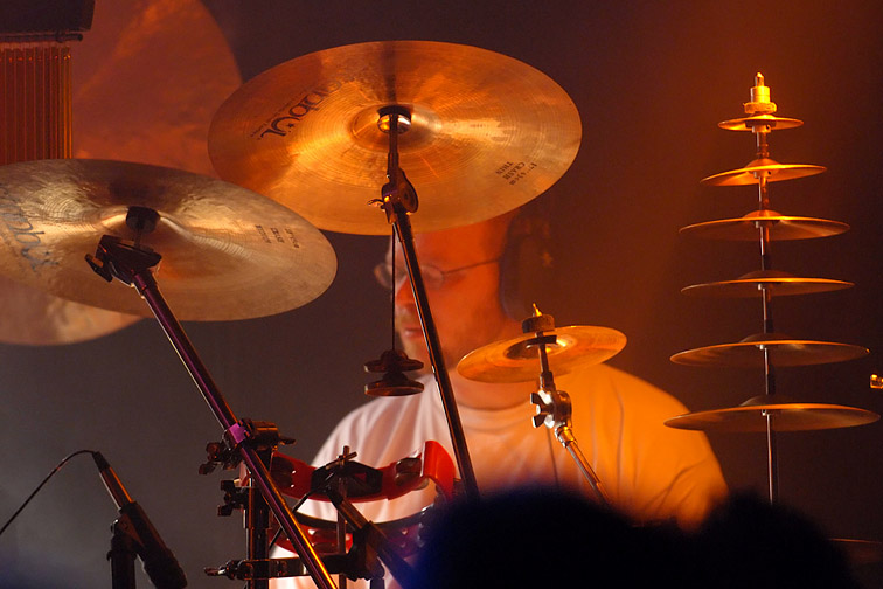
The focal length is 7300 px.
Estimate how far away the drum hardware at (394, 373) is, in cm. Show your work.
Opposite edges: (363, 367), (423, 367)
True span ≈ 6.9 cm
Span in the image = 423 - 363 = 60 px
Distance from the camera = focal length * true span / span in the image = 7300 * 6.9 / 60 = 839.5 cm
